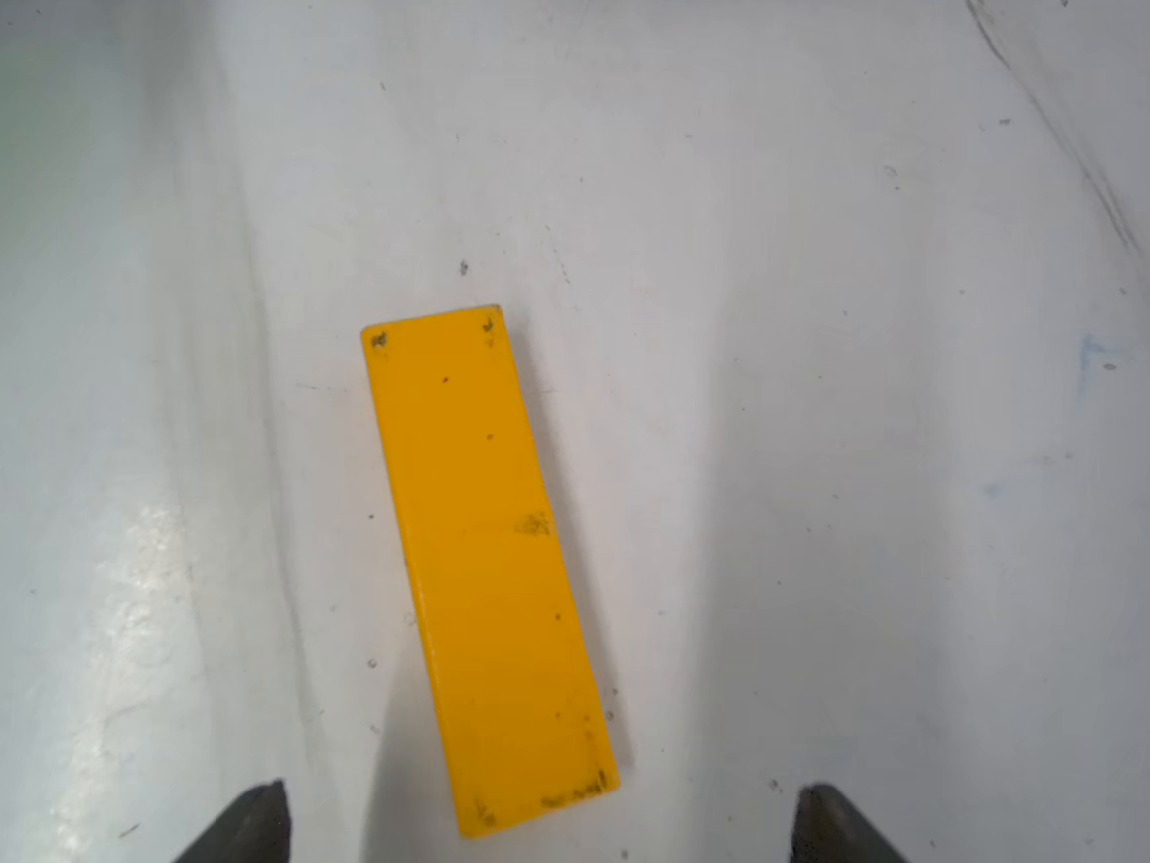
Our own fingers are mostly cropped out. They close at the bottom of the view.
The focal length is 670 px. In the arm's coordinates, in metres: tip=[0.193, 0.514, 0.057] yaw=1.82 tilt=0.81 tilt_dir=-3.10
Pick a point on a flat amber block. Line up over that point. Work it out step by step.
Flat amber block: pixel (485, 569)
Going straight down, the gripper lands at: (519, 799)
Gap right in the picture ~ -0.007 m
Gap up in the picture ~ 0.036 m
Picture right, in the arm's axes = (cos(yaw), sin(yaw)) = (cos(1.82), sin(1.82)) = (-0.247, 0.969)
Picture up, in the arm's axes = (-sin(yaw), cos(yaw)) = (-0.969, -0.247)
Move = gap right * picture right + gap up * picture up = -0.007 * (-0.247, 0.969) + 0.036 * (-0.969, -0.247) = (-0.033, -0.016) m
Target = tip + move = (0.193, 0.514) + (-0.033, -0.016) = (0.160, 0.498) m
Distance to move = sqrt((-0.033)**2 + (-0.016)**2) = 0.037 m
Lined up before the move (within 0.02 m)? 0.037 >= 0.02, so no
